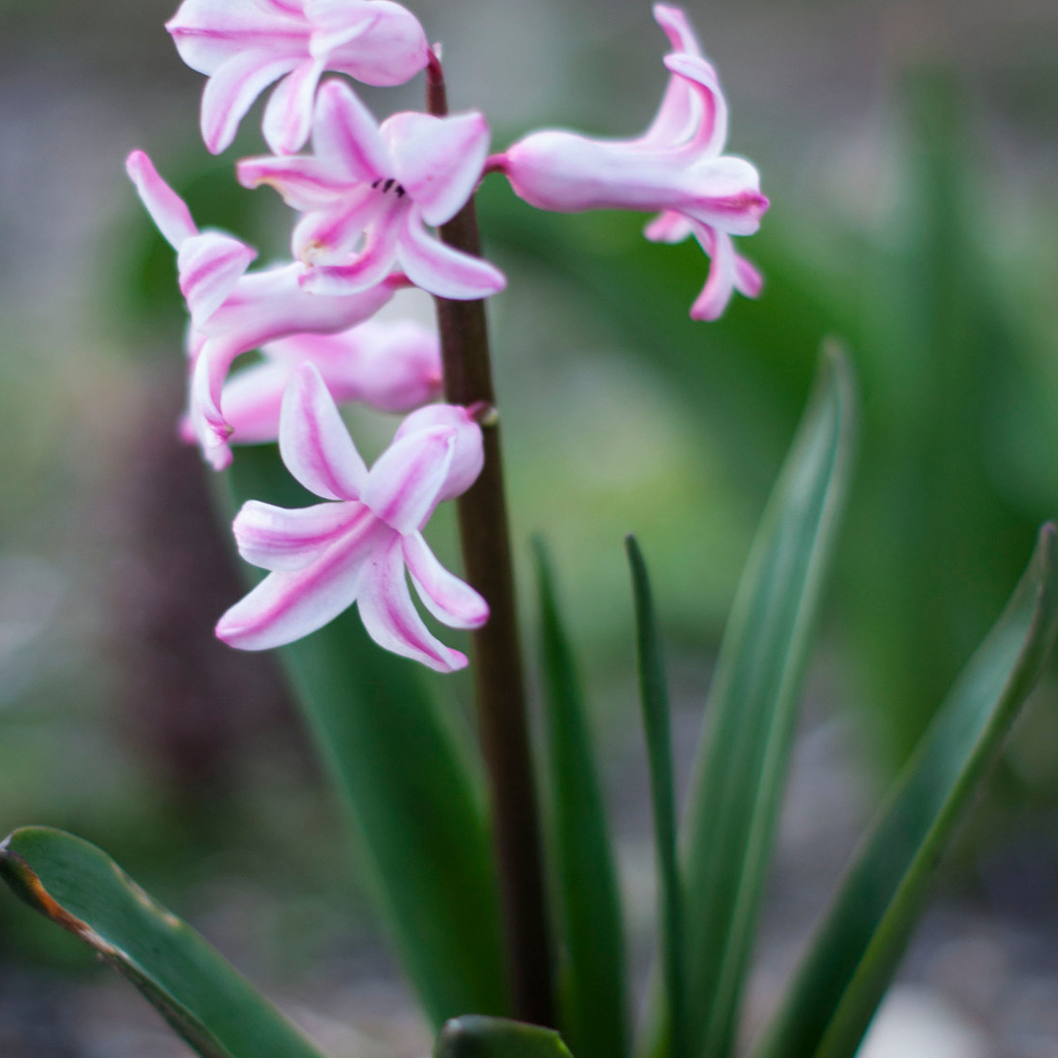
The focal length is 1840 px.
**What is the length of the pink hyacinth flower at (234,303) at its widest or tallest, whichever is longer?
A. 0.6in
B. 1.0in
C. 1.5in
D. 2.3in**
C.

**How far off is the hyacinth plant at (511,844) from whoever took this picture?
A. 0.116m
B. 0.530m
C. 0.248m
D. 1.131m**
C.

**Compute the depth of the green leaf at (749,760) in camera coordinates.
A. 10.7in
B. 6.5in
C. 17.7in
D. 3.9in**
A.

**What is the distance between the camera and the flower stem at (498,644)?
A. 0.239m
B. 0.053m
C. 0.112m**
A.

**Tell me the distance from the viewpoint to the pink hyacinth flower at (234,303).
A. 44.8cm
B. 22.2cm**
B.

